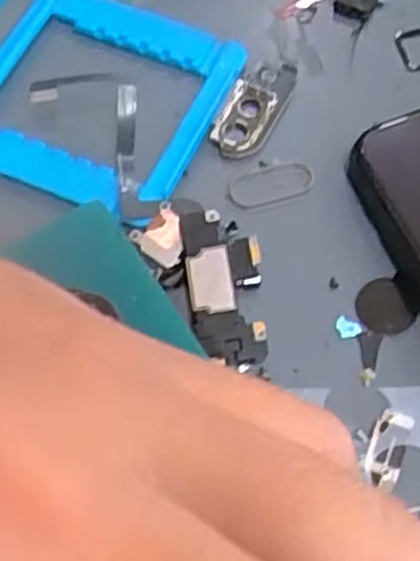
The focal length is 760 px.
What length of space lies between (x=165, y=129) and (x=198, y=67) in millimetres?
25

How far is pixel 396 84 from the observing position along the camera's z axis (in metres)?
0.23

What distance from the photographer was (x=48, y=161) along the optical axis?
217mm

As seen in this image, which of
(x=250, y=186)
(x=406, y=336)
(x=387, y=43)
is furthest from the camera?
(x=387, y=43)

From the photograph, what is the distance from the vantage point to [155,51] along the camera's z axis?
0.782 ft

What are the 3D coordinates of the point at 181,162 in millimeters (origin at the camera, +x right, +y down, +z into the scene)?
(-8, -33, 218)

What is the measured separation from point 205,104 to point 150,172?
29 millimetres

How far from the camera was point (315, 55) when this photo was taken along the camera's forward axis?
0.24 metres

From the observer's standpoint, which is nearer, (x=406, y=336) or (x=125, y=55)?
(x=406, y=336)

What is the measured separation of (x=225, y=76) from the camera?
0.23 meters

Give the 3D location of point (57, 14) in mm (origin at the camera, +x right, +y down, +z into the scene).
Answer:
(-48, -82, 244)

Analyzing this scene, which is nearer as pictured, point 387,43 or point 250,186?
point 250,186

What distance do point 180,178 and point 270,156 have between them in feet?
0.09

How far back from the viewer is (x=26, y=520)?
3.09 inches

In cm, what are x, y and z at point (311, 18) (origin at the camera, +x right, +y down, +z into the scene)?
(3.1, -8.1, 24.7)

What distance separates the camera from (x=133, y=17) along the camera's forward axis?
0.788 ft

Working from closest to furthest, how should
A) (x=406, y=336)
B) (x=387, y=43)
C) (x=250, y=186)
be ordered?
(x=406, y=336) < (x=250, y=186) < (x=387, y=43)

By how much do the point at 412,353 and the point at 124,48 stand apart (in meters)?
0.13

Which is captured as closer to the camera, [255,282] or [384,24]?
[255,282]

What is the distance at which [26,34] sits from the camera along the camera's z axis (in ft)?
0.78

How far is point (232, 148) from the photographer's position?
22.3 centimetres
